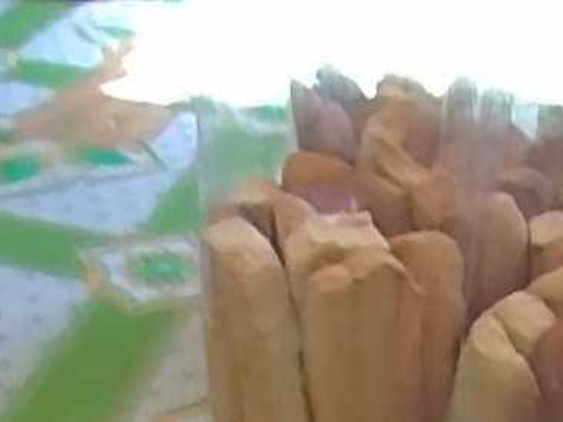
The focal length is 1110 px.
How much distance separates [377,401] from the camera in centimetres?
48.5

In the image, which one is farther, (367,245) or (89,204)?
(89,204)

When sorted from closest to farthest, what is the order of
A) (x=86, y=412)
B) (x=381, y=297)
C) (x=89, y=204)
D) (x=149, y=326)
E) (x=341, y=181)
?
(x=381, y=297) < (x=341, y=181) < (x=86, y=412) < (x=149, y=326) < (x=89, y=204)

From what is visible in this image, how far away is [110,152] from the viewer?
2.815 feet

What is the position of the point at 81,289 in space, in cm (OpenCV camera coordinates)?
(-12.4, 4.9, 69.2)

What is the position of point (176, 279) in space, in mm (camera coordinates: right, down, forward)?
(-68, 45, 724)

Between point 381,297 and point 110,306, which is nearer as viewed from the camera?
point 381,297

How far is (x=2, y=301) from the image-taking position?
0.662 metres

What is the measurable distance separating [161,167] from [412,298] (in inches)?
17.43

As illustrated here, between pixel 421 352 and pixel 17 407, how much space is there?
0.755ft

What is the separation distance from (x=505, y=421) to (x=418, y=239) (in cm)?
8.8

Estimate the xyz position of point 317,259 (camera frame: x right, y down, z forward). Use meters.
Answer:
(0.015, 0.020, 0.468)

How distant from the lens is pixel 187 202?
0.805 metres

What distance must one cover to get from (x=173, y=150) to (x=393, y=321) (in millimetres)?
442

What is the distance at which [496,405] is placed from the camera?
46.9 centimetres

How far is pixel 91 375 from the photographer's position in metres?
0.622

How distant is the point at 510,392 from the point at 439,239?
0.071 m

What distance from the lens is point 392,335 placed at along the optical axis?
1.527 ft

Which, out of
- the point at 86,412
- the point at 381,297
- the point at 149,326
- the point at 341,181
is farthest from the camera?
the point at 149,326

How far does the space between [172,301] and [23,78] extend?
1.197 feet

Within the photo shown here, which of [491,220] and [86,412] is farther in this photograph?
[86,412]

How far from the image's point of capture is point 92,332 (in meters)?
0.663

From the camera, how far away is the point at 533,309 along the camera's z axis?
0.466 m
